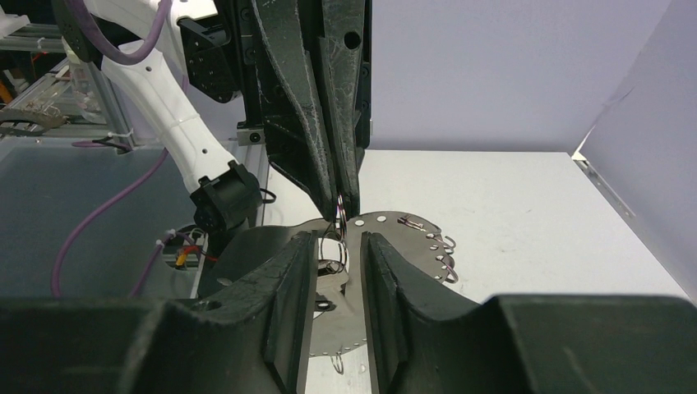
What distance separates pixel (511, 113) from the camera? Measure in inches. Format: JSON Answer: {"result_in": 31.1}
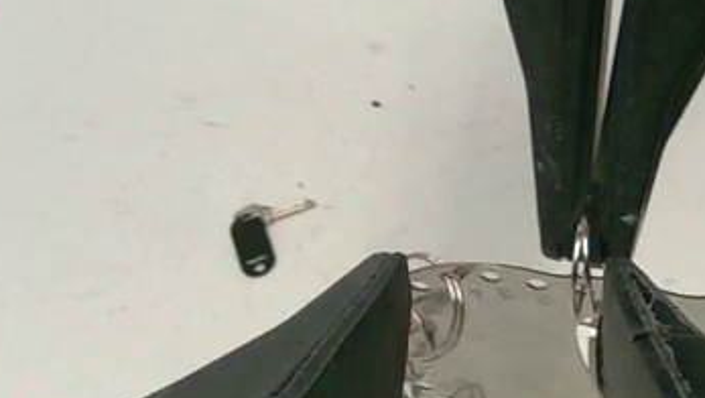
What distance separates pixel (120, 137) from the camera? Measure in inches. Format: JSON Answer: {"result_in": 27.1}
